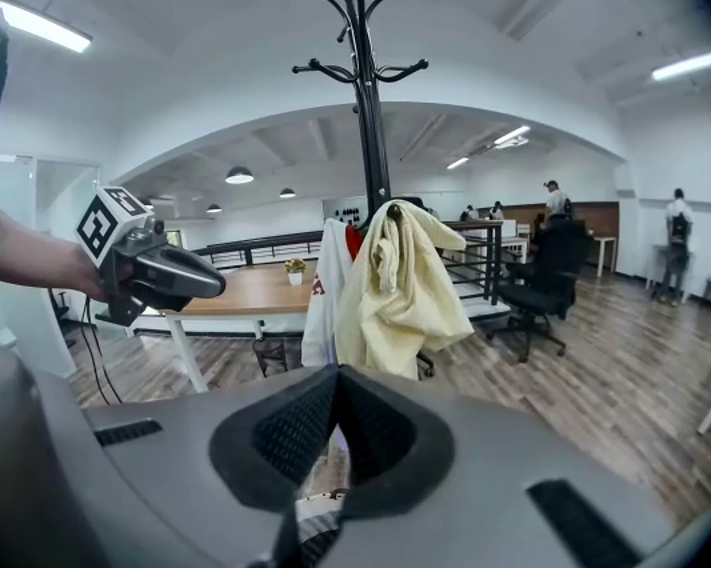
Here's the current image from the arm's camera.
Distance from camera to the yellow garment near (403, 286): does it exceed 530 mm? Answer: Nope.
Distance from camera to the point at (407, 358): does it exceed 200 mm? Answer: Yep.
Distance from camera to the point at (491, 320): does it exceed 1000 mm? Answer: Yep.
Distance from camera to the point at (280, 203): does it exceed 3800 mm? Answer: Yep.
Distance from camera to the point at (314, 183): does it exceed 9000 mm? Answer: Nope.
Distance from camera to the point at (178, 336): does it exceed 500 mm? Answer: Yep.
